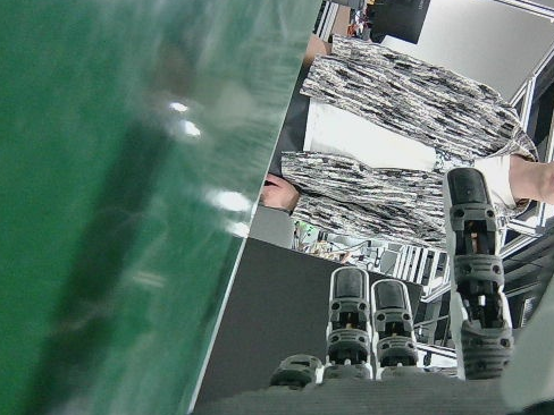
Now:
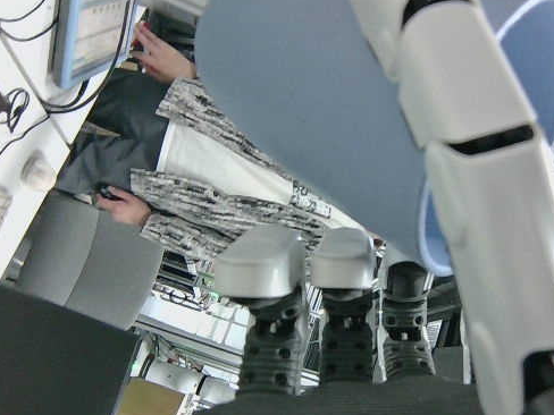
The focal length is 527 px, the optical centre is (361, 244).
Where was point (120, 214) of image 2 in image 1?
[272, 199]
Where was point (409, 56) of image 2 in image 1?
moved
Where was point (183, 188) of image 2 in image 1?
[331, 166]
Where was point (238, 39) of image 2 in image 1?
out of view
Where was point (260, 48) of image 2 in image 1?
out of view
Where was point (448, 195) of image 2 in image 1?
moved
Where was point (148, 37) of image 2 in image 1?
hidden
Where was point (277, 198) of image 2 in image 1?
[421, 166]
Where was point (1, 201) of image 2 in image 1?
hidden
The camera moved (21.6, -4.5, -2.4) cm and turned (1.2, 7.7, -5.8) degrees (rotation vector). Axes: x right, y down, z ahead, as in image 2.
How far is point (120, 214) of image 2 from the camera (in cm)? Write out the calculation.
In image 1: (272, 199)
Lens distortion: small
Without the rotation = (272, 199) rotated by (-1.2, -7.7, 5.8) degrees = (202, 196)
Shift in x = 202 - 120 = 82 px
Pixels from centre = 202 - 361 = -159 px
Depth = (focal length * move right - pixels from centre * move ahead) / shift = (527 * 21.6 - (-159) * (-2.4)) / 82 = (11383.2 - 381.6) / 82 = 11001.6 / 82 = 134.2 cm
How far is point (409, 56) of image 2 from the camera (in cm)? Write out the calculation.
In image 1: it moved, so can't triangulate
Estimated depth ≈ 8.8 cm
